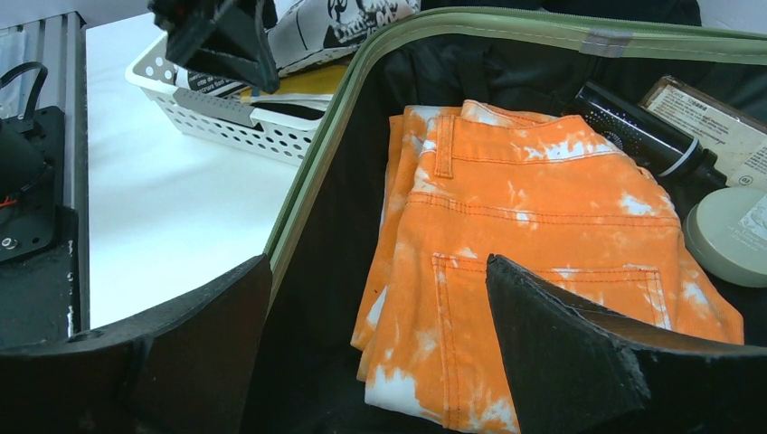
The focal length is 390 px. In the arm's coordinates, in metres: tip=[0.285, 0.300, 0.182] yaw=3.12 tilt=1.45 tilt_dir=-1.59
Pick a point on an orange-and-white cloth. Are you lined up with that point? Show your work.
Orange-and-white cloth: at (512, 185)
Going straight down, the gripper lands at: (383, 339)
Offset right in the image ≈ 0.100 m
Offset up in the image ≈ 0.118 m
Image right, in the arm's axes = (cos(yaw), sin(yaw)) = (cos(3.12), sin(3.12)) = (-1.000, 0.022)
Image up, in the arm's axes = (-sin(yaw), cos(yaw)) = (-0.022, -1.000)
Move = offset right × image right + offset up × image up = 0.100 × (-1.000, 0.022) + 0.118 × (-0.022, -1.000) = (-0.103, -0.116) m
Target = tip + move = (0.285, 0.300) + (-0.103, -0.116) = (0.182, 0.184) m
Distance to move = √((-0.103)² + (-0.116)²) = 0.155 m
Lined up (within 0.02 m)? 0.155 ≥ 0.02, so no
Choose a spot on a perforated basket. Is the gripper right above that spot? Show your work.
Perforated basket: at (272, 135)
Going straight down, the gripper lands at: (383, 339)
Offset right in the image ≈ -0.096 m
Offset up in the image ≈ 0.176 m
Image right, in the arm's axes = (cos(yaw), sin(yaw)) = (cos(3.12), sin(3.12)) = (-1.000, 0.022)
Image up, in the arm's axes = (-sin(yaw), cos(yaw)) = (-0.022, -1.000)
Move = offset right × image right + offset up × image up = -0.096 × (-1.000, 0.022) + 0.176 × (-0.022, -1.000) = (0.092, -0.178) m
Target = tip + move = (0.285, 0.300) + (0.092, -0.178) = (0.377, 0.122) m
Distance to move = √(0.092² + (-0.178)²) = 0.200 m
Lined up (within 0.02 m)? 0.200 ≥ 0.02, so no
